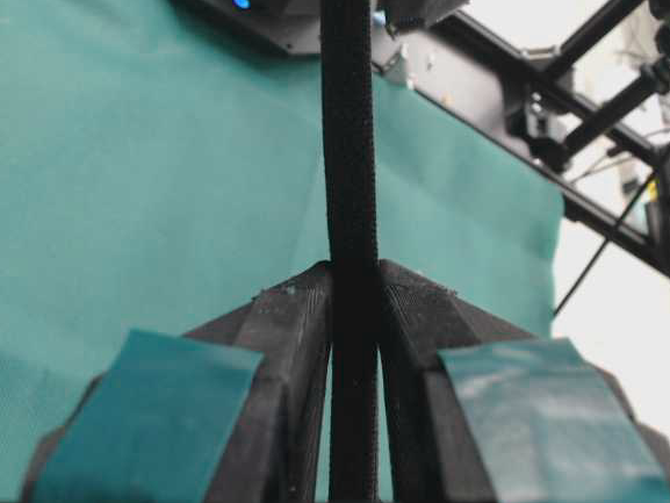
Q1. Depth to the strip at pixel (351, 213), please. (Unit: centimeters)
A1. 14.9

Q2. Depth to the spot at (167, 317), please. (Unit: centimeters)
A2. 41.8

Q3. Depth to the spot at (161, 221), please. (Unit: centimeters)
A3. 45.4

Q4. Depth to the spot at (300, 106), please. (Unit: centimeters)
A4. 60.6

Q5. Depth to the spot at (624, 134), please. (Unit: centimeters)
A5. 100.3

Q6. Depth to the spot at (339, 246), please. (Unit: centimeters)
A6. 15.1

